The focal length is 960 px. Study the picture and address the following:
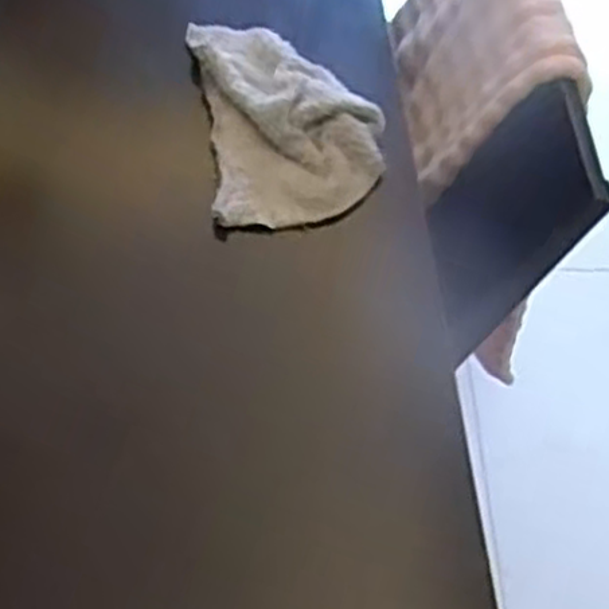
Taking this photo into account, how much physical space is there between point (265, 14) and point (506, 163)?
254 millimetres

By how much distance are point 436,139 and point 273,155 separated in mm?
257

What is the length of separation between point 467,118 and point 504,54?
66 mm

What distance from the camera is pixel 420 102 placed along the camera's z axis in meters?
1.009

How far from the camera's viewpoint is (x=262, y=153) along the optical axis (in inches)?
29.97

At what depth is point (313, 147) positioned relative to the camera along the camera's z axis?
2.446 feet

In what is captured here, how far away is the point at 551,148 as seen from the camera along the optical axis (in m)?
0.809

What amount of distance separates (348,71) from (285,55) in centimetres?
6.5

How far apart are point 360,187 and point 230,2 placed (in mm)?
258

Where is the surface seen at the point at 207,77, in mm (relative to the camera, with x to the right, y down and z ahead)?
(-80, -187, 798)

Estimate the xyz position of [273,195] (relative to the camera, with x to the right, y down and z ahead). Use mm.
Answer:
(-23, -82, 726)

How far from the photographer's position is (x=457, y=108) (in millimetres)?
951

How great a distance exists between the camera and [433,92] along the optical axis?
995mm

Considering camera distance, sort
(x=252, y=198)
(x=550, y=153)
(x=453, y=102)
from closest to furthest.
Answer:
(x=252, y=198), (x=550, y=153), (x=453, y=102)

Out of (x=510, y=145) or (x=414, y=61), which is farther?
(x=414, y=61)

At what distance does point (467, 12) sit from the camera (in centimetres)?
97.0

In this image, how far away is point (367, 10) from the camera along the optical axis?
895 mm

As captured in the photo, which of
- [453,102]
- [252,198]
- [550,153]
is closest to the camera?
[252,198]

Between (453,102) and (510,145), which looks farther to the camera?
(453,102)

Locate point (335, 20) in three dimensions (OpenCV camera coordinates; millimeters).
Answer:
(28, -255, 879)

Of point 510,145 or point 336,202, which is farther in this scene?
point 510,145

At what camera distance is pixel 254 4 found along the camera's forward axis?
88.6cm

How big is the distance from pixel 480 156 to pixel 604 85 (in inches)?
49.85
